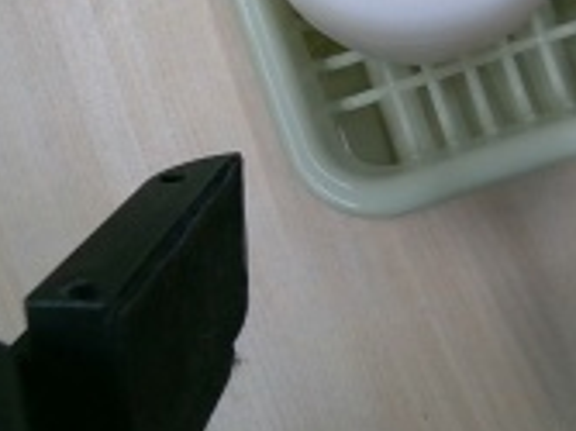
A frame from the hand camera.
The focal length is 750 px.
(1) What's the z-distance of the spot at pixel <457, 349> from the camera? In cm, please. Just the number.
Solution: 18.6
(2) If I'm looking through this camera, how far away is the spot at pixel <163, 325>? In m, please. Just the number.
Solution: 0.078
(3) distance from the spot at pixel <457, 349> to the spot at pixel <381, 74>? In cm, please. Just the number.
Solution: 7.1
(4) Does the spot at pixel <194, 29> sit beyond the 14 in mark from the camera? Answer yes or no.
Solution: no
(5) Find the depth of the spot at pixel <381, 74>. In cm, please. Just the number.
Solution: 16.6
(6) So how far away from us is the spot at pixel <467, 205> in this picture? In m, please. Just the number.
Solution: 0.182
